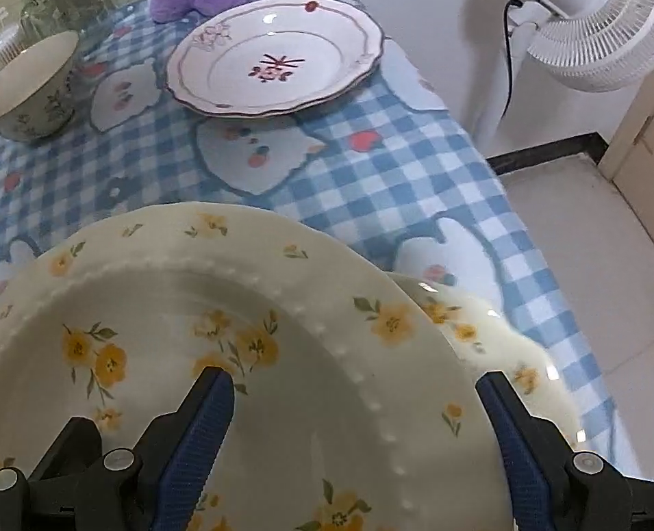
For the surface at (x=430, y=23) versus the surface at (x=357, y=74), closer to the camera is the surface at (x=357, y=74).
The camera's distance to the surface at (x=526, y=161) comes out to one thousand one hundred thirty-five millimetres.
distance from the surface at (x=357, y=74) to the surface at (x=531, y=205) is roughly nine hundred ninety-nine millimetres
